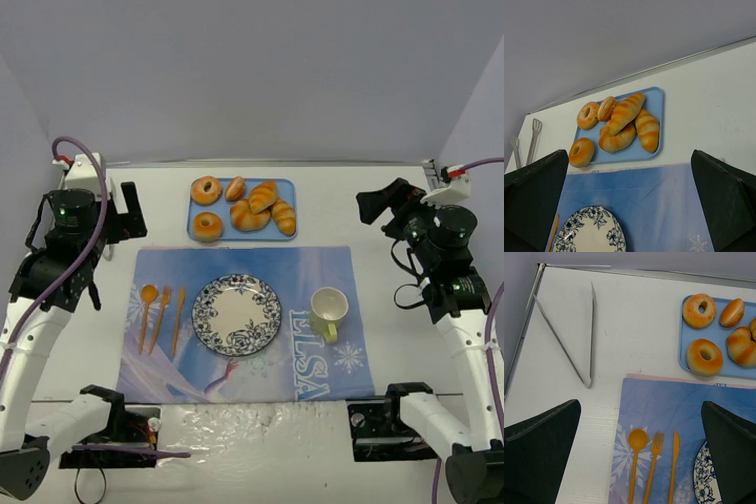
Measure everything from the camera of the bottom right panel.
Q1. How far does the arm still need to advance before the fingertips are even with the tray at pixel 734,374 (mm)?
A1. 244 millimetres

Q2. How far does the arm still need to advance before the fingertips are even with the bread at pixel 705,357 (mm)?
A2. 265 millimetres

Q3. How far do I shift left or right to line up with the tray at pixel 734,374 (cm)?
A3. right by 21.1 centimetres

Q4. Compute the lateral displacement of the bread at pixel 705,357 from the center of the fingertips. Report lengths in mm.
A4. right by 135 millimetres

